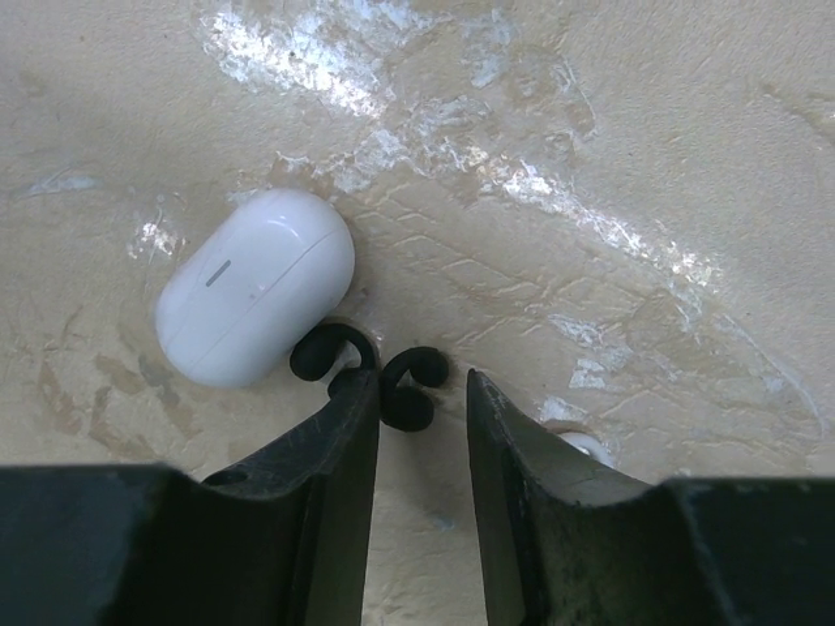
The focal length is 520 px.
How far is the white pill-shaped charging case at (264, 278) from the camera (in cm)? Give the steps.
Real span ≈ 6.5 cm
Opposite edges: (176, 367), (333, 210)
Span in pixels = √((333 − 176)² + (367 − 210)²) = 222 px
Depth = focal length × real span ÷ span in pixels = 520 × 6.5 ÷ 222 = 15.2 cm
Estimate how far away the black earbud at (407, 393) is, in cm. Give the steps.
Real span ≈ 2.8 cm
Opposite edges: (395, 428), (425, 347)
Span in pixels = √((425 − 395)² + (428 − 347)²) = 86 px
Depth = focal length × real span ÷ span in pixels = 520 × 2.8 ÷ 86 = 16.9 cm
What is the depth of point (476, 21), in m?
0.149
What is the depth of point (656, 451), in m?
0.163
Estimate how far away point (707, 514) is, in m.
0.032
